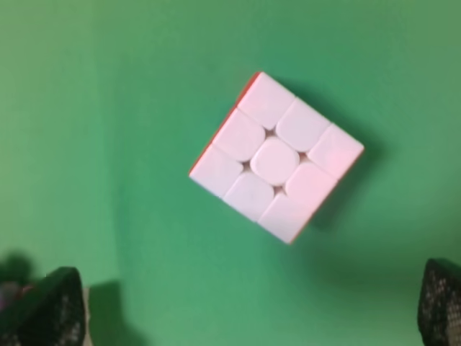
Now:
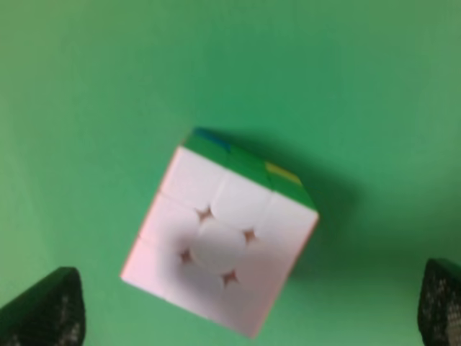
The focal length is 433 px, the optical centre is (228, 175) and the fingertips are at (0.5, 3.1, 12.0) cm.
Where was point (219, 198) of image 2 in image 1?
[285, 120]
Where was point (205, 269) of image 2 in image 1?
[261, 177]
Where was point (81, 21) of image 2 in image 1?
out of view
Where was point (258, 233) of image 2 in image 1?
[311, 154]
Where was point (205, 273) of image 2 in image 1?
[259, 182]
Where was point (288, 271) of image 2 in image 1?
[326, 194]
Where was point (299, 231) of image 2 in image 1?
[346, 156]
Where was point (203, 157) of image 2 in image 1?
[278, 83]
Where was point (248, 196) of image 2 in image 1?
[310, 122]
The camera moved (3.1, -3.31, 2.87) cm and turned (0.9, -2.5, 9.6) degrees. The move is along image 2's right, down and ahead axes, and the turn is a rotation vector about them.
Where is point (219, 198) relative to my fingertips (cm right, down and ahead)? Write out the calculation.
Same point in image 1: (285, 120)
Lens distortion: small
With the camera's turn undone = (285, 120) rotated by (-0.9, 2.5, -9.6) degrees = (295, 116)
Shift in y = 116 - 198 = -82 px
Pixels from centre = 116 - 175 = -59 px
Depth = (focal length × move down - pixels from centre × move ahead) / shift = (433 × (-3.31) - (-59) × 2.87) / (-82) = (-1433.23 - (-169.33)) / (-82) = -1263.9 / (-82) = 15.4 cm
Right of the camera = (x - centre x) × depth / focal length = (219 - 228) × 15.4 / 433 = -0.3 cm
Down from the camera = (y - centre y) × depth / focal length = (198 - 175) × 15.4 / 433 = 0.8 cm
Offset = (right, down, depth) - fingertips = (-0.3, 0.8, 15.4) - (0.5, 3.1, 12.0) = (-0.8, -2.3, 3.4) cm
Between the fingers? no
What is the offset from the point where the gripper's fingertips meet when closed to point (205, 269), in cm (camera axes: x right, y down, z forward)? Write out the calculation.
Same point in image 1: (261, 177)
Lens distortion: small
With the camera's turn undone = (261, 177) rotated by (-0.9, 2.5, -9.6) degrees = (280, 177)
Shift in y = 177 - 269 = -92 px
Pixels from centre = 177 - 175 = 2 px
Depth = (focal length × move down - pixels from centre × move ahead) / shift = (433 × (-3.31) - 2 × 2.87) / (-92) = (-1433.23 - 5.74) / (-92) = -1438.97 / (-92) = 15.6 cm
Right of the camera = (x - centre x) × depth / focal length = (205 - 228) × 15.6 / 433 = -0.8 cm
Down from the camera = (y - centre y) × depth / focal length = (269 - 175) × 15.6 / 433 = 3.4 cm
Offset = (right, down, depth) - fingertips = (-0.8, 3.4, 15.6) - (0.5, 3.1, 12.0) = (-1.3, 0.3, 3.6) cm
Between the fingers? no
